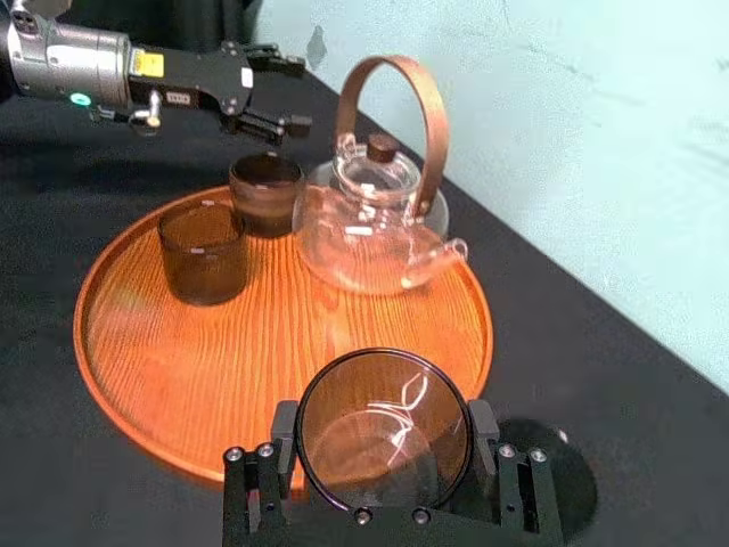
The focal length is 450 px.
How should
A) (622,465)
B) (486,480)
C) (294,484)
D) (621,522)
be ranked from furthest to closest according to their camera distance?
(622,465) → (621,522) → (294,484) → (486,480)

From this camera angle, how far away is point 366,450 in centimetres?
19.2

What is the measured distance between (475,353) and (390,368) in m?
0.20

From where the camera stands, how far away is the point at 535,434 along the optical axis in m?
0.27

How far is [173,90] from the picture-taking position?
0.37 m

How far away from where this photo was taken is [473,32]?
518 mm

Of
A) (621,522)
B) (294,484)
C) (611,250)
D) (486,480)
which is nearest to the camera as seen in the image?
(486,480)

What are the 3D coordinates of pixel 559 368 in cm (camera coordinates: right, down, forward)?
(16.2, 7.4, 37.5)

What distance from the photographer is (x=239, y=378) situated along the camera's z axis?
318 millimetres

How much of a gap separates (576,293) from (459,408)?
13.01 inches

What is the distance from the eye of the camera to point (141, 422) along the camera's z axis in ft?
0.92

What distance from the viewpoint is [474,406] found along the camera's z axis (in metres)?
0.18

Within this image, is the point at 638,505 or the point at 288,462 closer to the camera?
the point at 288,462

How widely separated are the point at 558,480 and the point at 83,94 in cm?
44.1

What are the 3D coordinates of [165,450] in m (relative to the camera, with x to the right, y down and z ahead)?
(-0.116, 0.098, 0.256)

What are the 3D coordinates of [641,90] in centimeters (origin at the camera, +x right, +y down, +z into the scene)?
(23.9, -16.5, 38.7)

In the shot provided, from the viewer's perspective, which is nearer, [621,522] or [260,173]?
[621,522]

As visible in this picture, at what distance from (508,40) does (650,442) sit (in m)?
0.41

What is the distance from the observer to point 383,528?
121 mm

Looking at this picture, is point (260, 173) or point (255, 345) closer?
point (255, 345)

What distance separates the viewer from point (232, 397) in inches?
12.05

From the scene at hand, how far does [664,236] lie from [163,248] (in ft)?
1.40

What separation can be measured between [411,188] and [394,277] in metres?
0.07
